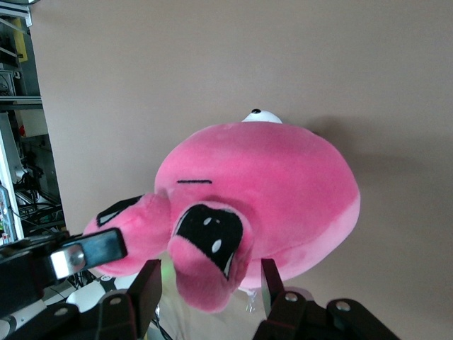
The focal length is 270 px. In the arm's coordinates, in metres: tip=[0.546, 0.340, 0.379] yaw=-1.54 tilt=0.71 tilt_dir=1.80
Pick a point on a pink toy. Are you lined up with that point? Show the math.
Pink toy: pixel (248, 191)
Spot straight below the gripper: (210, 270)
Error right in the picture: about -0.003 m
Error up in the picture: about 0.037 m
Picture right, in the arm's axes = (cos(yaw), sin(yaw)) = (cos(-1.54), sin(-1.54)) = (0.031, -1.000)
Picture up, in the arm's axes = (-sin(yaw), cos(yaw)) = (1.000, 0.031)
Move = error right * picture right + error up * picture up = -0.003 * (0.031, -1.000) + 0.037 * (1.000, 0.031) = (0.037, 0.004) m
Target = tip + move = (0.546, 0.340) + (0.037, 0.004) = (0.583, 0.344) m
Length of the move = sqrt(0.037^2 + 0.004^2) = 0.037 m
Lined up (within 0.02 m)? 0.037 >= 0.02, so no
